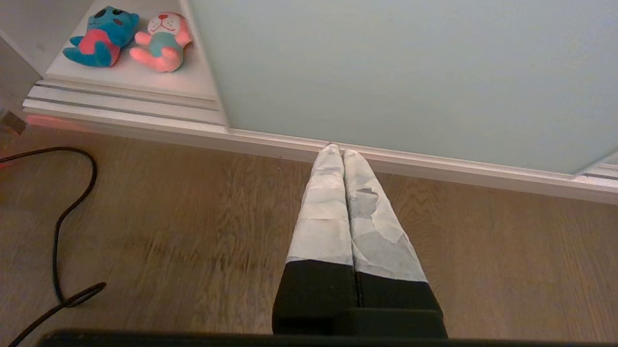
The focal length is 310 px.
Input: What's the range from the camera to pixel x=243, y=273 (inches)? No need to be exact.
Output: 27 in
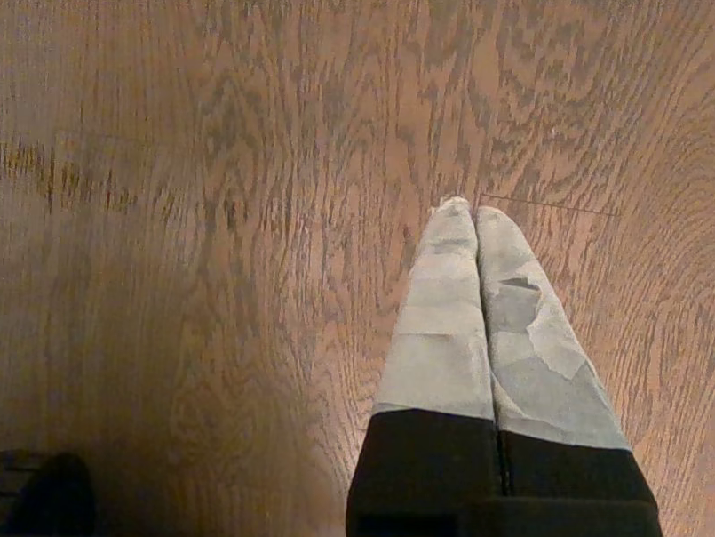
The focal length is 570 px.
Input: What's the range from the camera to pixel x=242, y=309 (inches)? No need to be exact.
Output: 23 in
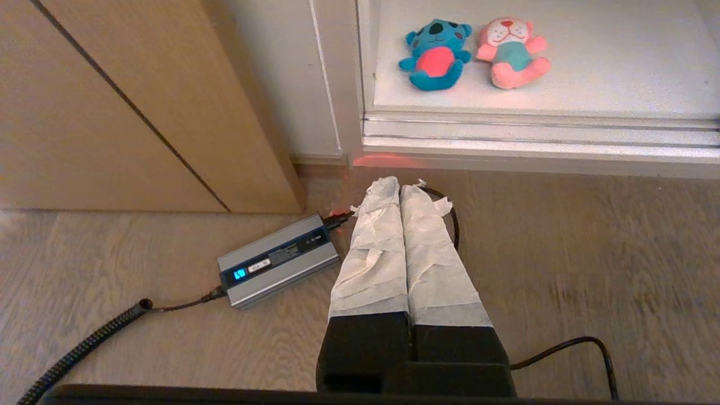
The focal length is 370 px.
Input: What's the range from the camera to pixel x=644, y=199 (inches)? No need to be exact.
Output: 31 in
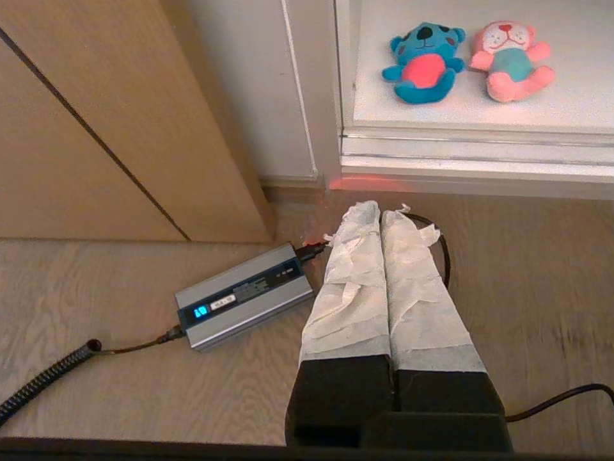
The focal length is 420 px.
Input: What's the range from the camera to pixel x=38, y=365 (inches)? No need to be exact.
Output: 31 in
